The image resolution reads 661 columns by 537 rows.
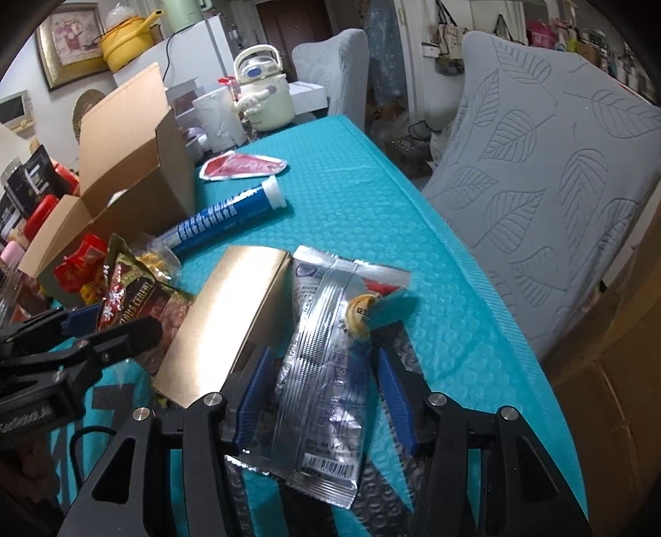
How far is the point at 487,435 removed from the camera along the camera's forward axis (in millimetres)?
58

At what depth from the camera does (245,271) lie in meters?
0.136

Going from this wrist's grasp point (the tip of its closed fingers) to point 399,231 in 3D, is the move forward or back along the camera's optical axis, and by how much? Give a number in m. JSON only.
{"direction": "forward", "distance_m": 0.045}

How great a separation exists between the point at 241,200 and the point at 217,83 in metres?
0.669

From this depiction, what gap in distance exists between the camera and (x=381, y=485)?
86 mm

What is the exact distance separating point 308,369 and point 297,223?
5.53 inches

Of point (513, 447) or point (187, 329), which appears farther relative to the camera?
point (187, 329)

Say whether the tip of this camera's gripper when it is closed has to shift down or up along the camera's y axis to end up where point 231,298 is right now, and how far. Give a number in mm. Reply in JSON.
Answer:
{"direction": "up", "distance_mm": 28}

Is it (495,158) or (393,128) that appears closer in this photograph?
(495,158)

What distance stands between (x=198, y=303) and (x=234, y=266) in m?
0.030

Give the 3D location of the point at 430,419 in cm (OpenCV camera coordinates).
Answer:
(3.4, 4.5, 6.9)

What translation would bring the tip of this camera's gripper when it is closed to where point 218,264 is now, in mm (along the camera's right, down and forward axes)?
(-65, -47, 14)

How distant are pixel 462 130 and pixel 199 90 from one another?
2.375ft

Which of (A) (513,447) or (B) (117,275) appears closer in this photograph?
(A) (513,447)

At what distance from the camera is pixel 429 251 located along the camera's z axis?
0.157 metres

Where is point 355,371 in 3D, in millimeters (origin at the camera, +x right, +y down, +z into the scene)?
(13, 38, 102)

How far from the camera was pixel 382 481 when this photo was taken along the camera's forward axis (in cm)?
8.7

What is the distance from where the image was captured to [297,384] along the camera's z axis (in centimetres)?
9.9

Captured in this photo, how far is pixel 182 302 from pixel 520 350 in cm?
19.7

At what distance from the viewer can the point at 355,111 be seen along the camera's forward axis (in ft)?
1.513

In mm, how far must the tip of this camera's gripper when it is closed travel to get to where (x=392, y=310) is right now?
45

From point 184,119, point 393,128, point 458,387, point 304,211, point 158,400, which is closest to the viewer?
point 458,387

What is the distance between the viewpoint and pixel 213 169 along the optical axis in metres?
0.324

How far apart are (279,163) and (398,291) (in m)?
0.235

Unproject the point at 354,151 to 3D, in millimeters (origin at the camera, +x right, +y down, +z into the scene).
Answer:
(33, -145, 257)

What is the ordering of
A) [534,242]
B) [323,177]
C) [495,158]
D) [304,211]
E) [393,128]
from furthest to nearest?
[393,128]
[495,158]
[534,242]
[323,177]
[304,211]

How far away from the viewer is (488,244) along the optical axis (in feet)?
1.195
